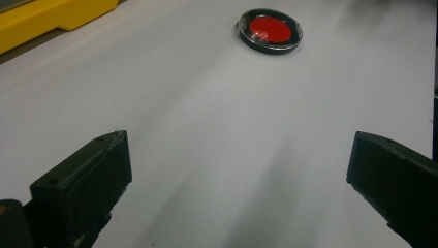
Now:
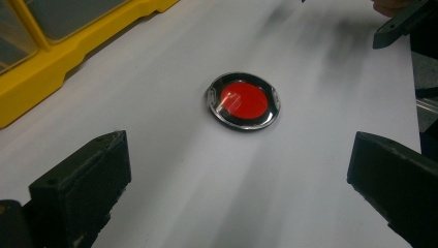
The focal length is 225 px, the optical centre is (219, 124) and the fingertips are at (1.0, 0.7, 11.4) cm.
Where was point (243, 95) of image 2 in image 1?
[269, 26]
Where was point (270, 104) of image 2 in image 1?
[293, 33]
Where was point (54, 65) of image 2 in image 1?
out of view
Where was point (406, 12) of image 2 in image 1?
out of view
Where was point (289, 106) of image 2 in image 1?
[310, 41]
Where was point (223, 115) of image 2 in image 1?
[252, 37]
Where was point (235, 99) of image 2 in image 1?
[262, 28]
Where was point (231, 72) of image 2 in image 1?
[259, 8]
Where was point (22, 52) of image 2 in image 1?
out of view
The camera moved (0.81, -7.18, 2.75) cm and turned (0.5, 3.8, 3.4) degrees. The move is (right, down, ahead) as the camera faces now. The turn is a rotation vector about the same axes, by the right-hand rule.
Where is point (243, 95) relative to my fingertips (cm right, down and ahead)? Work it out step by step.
Same point in image 1: (269, 26)
Lens distortion: small
Corrected for the turn = (269, 26) rotated by (-0.5, -3.8, -3.4) degrees = (248, 27)
Shift in y = 27 - 95 = -68 px
Pixels from centre = 27 - 124 = -97 px
Depth = (focal length * move down - pixels from centre * move ahead) / shift = (225 * (-7.18) - (-97) * 2.75) / (-68) = (-1615.5 - (-266.75)) / (-68) = -1348.75 / (-68) = 19.8 cm
Right of the camera = (x - centre x) * depth / focal length = (243 - 219) * 19.8 / 225 = 2.1 cm
Down from the camera = (y - centre y) * depth / focal length = (95 - 124) * 19.8 / 225 = -2.6 cm
From the fingertips = (right, down, depth) - fingertips = (2.1, -2.6, 19.8) - (1.0, 0.7, 11.4) = (1.1, -3.3, 8.4) cm
Is that point where the fingertips would close? no
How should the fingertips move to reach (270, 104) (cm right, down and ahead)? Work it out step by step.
Same point in image 1: (293, 33)
Lens distortion: small
Corrected for the turn = (293, 33) rotated by (-0.5, -3.8, -3.4) degrees = (271, 33)
Shift in y = 33 - 104 = -71 px
Pixels from centre = 33 - 124 = -91 px
Depth = (focal length * move down - pixels from centre * move ahead) / shift = (225 * (-7.18) - (-91) * 2.75) / (-71) = (-1615.5 - (-250.25)) / (-71) = -1365.25 / (-71) = 19.2 cm
Right of the camera = (x - centre x) * depth / focal length = (270 - 219) * 19.2 / 225 = 4.4 cm
Down from the camera = (y - centre y) * depth / focal length = (104 - 124) * 19.2 / 225 = -1.7 cm
From the fingertips = (right, down, depth) - fingertips = (4.4, -1.7, 19.2) - (1.0, 0.7, 11.4) = (3.4, -2.4, 7.8) cm
Is that point where the fingertips would close? no
